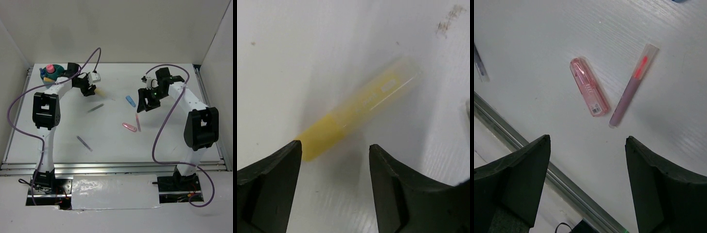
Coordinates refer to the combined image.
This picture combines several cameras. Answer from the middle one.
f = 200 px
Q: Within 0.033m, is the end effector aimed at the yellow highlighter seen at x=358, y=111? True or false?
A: True
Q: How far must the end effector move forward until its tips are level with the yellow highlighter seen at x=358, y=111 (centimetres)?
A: 3.6cm
